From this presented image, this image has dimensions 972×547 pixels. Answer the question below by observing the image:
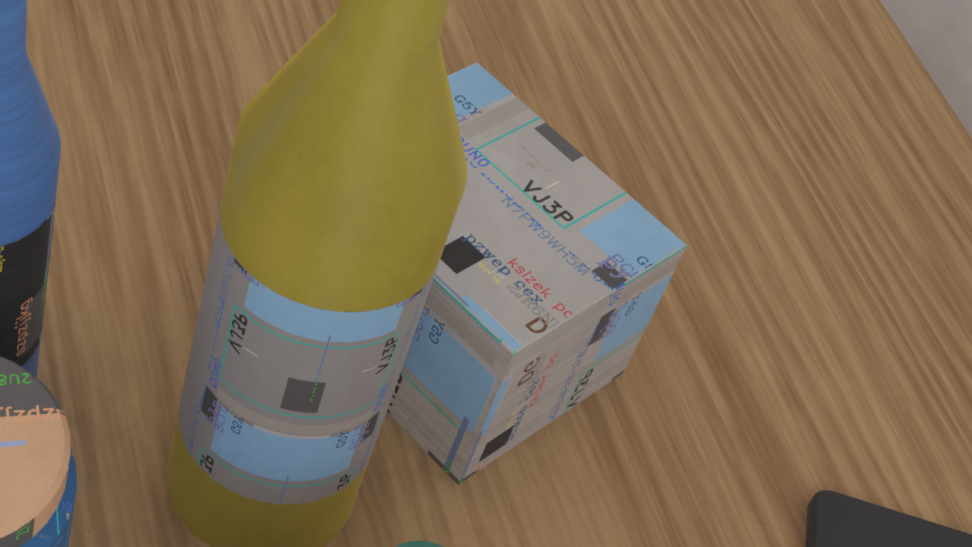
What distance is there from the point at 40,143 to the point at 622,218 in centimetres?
25.2

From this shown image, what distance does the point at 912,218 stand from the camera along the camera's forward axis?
89.3 centimetres

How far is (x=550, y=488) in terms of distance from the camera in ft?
2.321

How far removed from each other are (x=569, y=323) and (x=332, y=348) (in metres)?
0.132

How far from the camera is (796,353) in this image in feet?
2.628

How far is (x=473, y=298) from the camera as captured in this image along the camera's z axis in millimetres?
647

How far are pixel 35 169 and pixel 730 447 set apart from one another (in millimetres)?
342

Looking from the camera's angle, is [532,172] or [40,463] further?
[532,172]

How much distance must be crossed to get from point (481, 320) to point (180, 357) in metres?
0.143

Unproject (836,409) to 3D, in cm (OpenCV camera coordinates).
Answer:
(16.4, 6.3, 78.3)

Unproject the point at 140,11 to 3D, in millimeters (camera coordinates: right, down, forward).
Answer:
(-174, -132, 844)

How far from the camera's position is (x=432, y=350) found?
670 mm

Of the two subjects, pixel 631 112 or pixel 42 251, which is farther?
pixel 631 112

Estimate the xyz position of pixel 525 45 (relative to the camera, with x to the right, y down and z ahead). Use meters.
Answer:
(0.022, -0.124, 0.908)

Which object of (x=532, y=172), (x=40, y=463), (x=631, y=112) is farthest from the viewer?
(x=631, y=112)

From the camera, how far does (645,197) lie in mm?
849

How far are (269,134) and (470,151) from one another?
0.650 feet

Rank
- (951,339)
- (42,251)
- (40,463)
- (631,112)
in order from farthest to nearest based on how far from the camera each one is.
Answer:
(631,112), (951,339), (42,251), (40,463)

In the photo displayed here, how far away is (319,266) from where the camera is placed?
1.726ft

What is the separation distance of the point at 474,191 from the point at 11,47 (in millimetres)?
221

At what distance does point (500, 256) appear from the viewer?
66.7cm

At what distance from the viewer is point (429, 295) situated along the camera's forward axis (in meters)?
0.656

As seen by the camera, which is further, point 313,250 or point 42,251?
point 42,251
